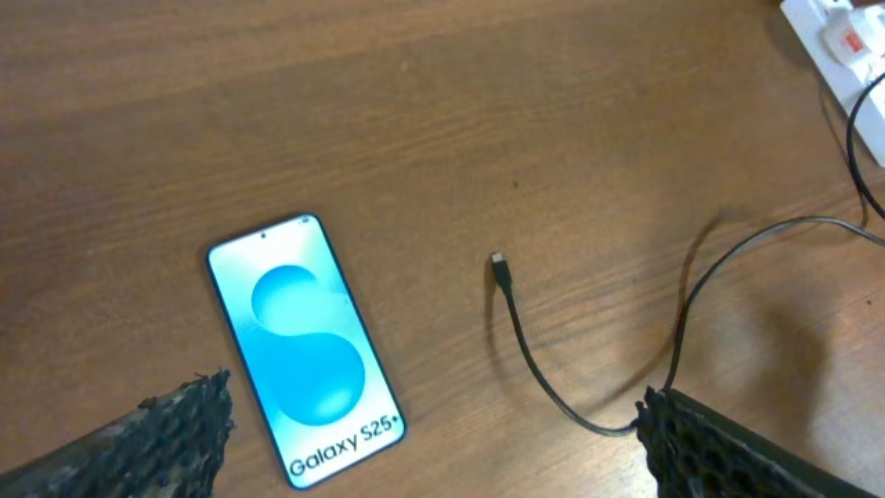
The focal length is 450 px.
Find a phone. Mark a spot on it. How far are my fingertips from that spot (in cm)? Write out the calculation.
Where the fingertips would meet: pixel (439, 409), depth ≈ 9.5 cm
Phone: pixel (321, 386), depth ≈ 27.5 cm
Forward = object depth - fingertip depth = 27.5 - 9.5 = 18.0 cm
Right of the fingertips ≈ -7.4 cm
Down from the fingertips ≈ 5.0 cm
Total distance = sqrt(forward^2 + right^2 + down^2) = sqrt(18.0^2 + (-7.4)^2 + 5.0^2) = 20.1 cm
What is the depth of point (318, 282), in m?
0.292
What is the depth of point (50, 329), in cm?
26.0
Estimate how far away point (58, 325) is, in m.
0.261
